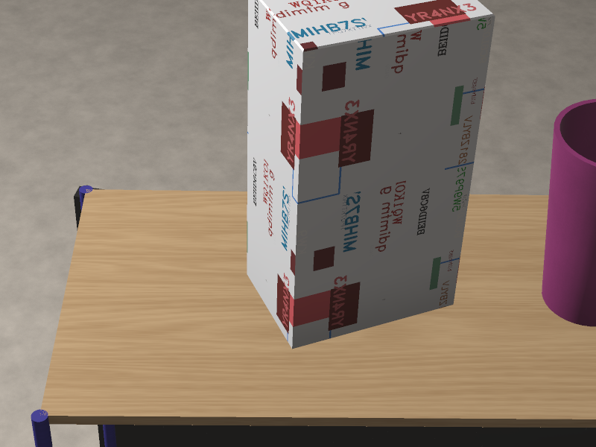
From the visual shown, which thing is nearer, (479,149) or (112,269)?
(112,269)

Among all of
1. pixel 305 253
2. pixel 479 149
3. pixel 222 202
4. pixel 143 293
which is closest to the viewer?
pixel 305 253

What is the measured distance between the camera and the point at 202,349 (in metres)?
0.630

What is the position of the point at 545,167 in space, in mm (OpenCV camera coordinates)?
(568, -127, 2755)

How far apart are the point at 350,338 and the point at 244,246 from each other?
0.096m

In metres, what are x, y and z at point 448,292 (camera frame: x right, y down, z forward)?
(0.082, 0.038, 0.655)

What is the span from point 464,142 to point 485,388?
12.7 cm

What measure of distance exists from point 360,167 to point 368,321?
0.104 meters

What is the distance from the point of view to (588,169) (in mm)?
587

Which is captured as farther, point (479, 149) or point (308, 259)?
point (479, 149)

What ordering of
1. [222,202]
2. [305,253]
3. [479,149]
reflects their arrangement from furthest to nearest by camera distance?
[479,149] → [222,202] → [305,253]

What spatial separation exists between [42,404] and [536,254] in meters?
0.295

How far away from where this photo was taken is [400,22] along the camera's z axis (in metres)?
0.545

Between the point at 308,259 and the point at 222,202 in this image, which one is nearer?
the point at 308,259

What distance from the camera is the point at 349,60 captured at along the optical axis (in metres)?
0.535

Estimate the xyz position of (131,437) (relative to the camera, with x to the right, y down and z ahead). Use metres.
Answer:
(-0.216, 0.278, 1.560)

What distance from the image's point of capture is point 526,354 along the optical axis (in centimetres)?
63.4

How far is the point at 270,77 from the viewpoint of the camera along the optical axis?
568 mm

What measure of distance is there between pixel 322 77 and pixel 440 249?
140 mm

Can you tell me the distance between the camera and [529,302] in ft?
2.191

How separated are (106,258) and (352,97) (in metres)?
0.208

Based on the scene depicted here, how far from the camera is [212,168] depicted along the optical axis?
8.903 feet

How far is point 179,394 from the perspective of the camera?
0.604m
